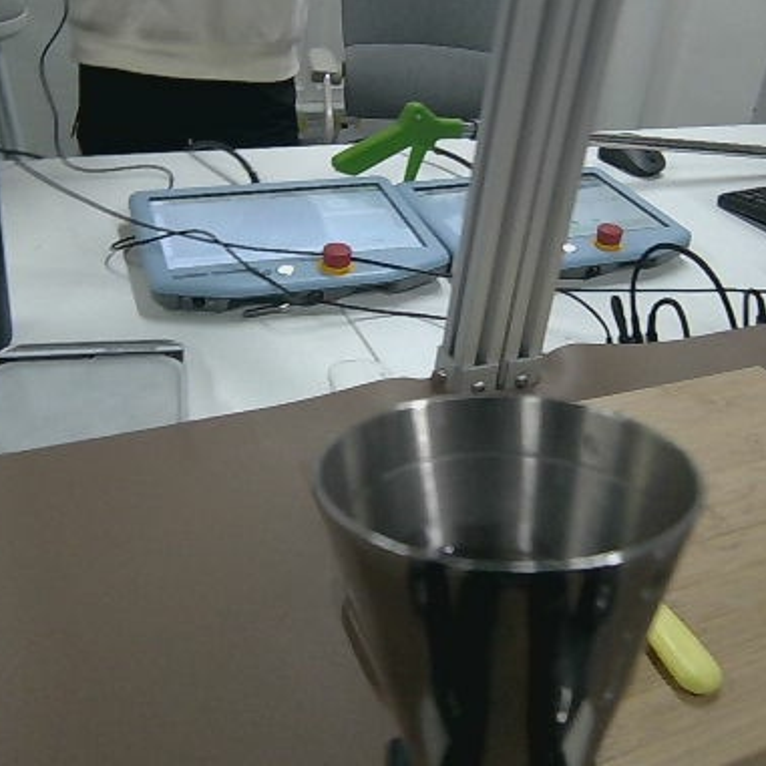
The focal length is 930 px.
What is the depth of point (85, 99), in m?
1.374
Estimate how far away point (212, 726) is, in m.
0.385
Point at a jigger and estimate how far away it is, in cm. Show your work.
Location: (453, 626)
Edge pixels: (344, 580), (668, 580)
Size in pixels = 668 - 344 = 324 px
Real size ≈ 6.7 cm
Distance = focal length · real size / size in pixels = 930 · 6.7 / 324 = 19.2 cm
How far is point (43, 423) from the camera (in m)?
0.651
